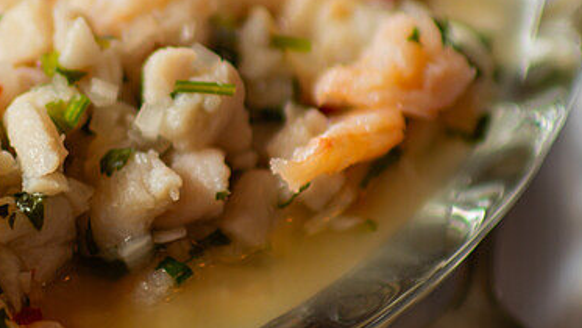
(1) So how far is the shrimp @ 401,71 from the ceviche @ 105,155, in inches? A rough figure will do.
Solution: 2
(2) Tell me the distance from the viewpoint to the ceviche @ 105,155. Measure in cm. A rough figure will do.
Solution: 42
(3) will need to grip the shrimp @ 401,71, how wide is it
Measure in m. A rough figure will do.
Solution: 0.02
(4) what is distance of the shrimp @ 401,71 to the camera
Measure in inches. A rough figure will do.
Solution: 17
